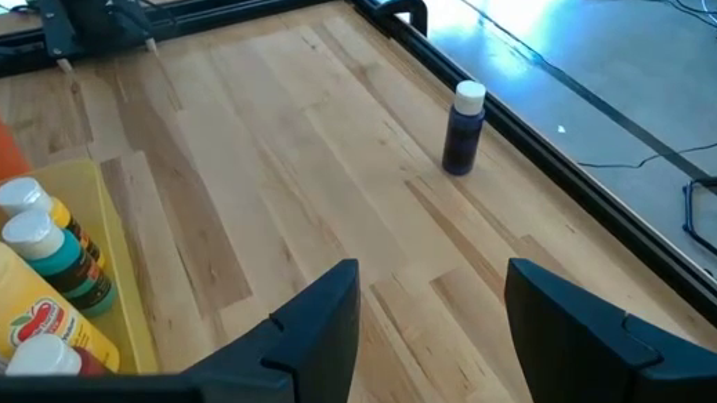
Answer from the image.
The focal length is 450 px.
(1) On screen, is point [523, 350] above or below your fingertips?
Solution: In the photo, point [523, 350] is below the fingertips.
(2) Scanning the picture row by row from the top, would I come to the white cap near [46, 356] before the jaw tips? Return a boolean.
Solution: False.
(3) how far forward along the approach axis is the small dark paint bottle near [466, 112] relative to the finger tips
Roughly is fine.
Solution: Looks like 0.32 m.
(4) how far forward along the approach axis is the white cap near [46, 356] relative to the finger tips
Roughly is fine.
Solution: Looks like 0.09 m.
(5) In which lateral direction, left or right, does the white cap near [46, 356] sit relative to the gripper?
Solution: Left, I think.
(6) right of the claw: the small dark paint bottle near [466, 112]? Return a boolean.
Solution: true
